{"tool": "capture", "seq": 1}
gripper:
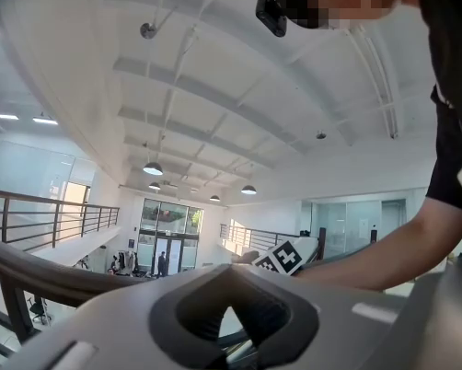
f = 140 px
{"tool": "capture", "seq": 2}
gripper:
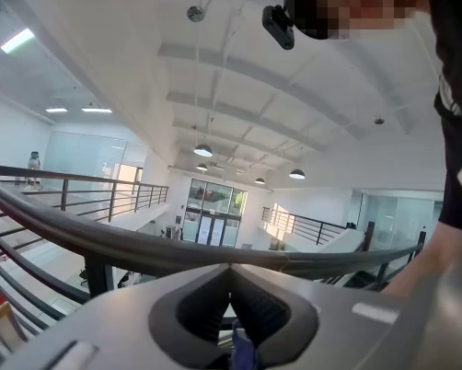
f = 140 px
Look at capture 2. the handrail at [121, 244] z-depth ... 0.20m
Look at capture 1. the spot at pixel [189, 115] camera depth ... 3.40m
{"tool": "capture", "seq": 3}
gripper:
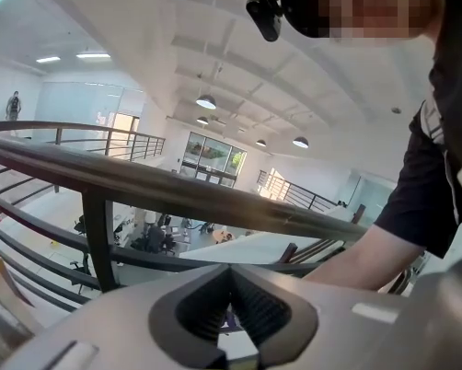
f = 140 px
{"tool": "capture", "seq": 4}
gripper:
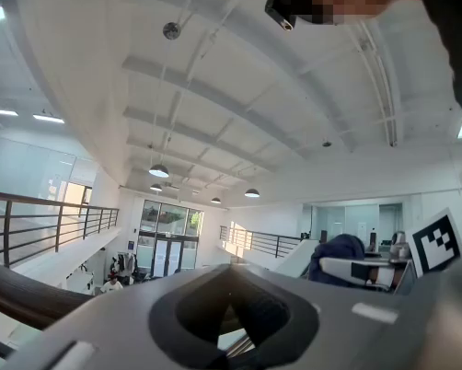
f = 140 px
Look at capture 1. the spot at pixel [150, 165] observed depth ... 3.06m
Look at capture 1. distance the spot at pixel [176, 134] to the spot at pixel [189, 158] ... 1.48m
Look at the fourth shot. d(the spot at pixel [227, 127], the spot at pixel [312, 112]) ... 2.08m
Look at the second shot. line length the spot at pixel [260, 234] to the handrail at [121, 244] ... 7.67m
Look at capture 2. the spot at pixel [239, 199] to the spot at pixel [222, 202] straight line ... 0.88m
